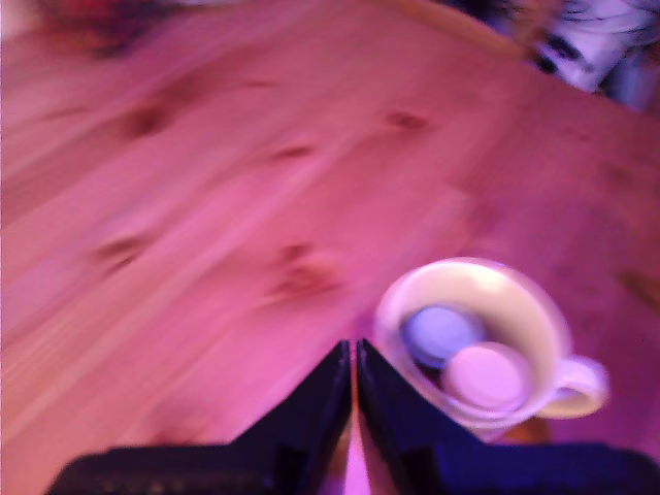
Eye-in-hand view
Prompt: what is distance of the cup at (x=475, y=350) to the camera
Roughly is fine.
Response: 230 millimeters

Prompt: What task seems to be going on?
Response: Possibly handling a mug or its contents

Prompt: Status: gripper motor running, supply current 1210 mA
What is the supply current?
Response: 1210 mA

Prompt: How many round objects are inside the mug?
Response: Two

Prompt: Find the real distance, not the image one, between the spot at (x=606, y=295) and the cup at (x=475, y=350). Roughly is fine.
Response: 150 millimeters

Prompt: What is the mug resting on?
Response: The mug is on a wooden surface.

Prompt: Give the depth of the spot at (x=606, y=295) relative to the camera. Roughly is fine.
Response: 322 millimeters

